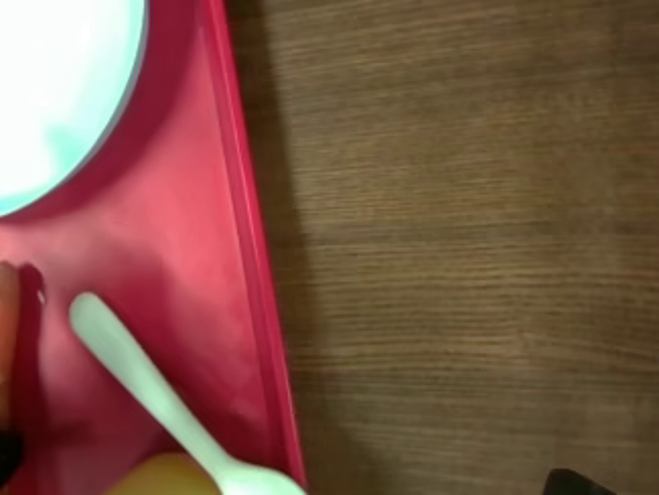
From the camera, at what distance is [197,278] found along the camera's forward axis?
28.0cm

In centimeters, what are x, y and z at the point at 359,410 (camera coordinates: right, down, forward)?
(1.1, 6.5, 26.6)

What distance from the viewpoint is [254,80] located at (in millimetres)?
280

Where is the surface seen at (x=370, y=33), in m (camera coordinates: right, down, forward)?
(0.015, -0.086, 0.271)

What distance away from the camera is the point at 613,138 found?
9.88 inches

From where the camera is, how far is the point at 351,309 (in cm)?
26.8

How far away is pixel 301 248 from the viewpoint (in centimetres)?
27.3

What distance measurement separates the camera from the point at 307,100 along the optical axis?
10.83 inches

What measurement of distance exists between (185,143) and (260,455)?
13.7 centimetres

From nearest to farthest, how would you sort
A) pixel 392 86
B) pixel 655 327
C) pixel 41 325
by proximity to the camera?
pixel 655 327 < pixel 392 86 < pixel 41 325

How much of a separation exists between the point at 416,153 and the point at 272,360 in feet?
0.322

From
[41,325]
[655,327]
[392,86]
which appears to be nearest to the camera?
[655,327]

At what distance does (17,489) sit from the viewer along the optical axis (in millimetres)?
296

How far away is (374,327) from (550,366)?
0.064m

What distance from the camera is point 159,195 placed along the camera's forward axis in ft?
0.936

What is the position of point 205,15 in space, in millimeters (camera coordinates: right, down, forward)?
(-54, -101, 282)

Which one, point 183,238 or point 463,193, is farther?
point 183,238

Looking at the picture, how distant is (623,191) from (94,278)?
21.7 centimetres

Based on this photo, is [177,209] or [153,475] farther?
[177,209]

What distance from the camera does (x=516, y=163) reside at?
257 millimetres

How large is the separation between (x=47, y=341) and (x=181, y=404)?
0.257ft
